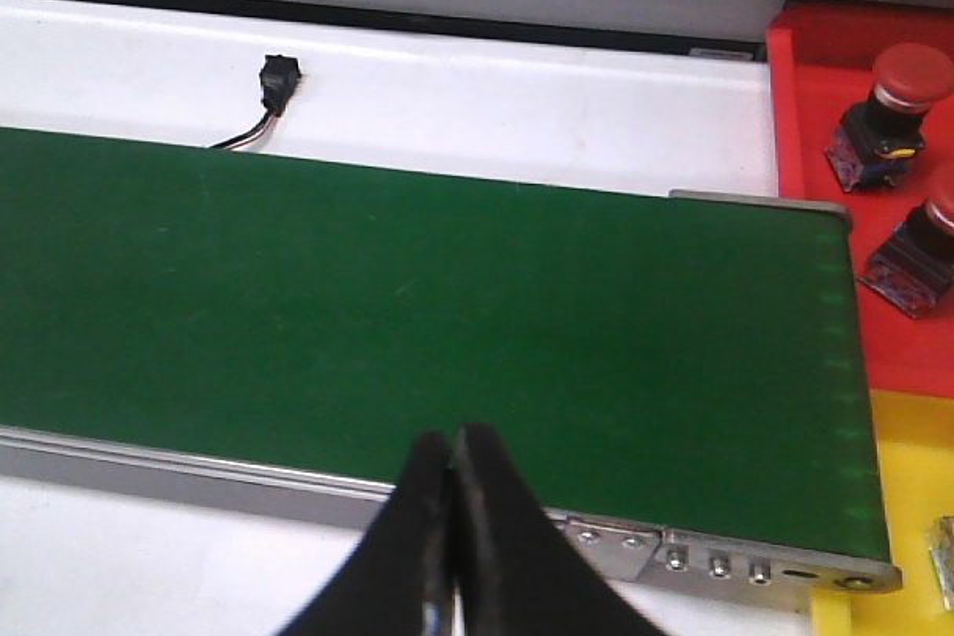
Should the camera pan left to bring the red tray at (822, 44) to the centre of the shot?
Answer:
No
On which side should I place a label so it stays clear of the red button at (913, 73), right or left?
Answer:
Left
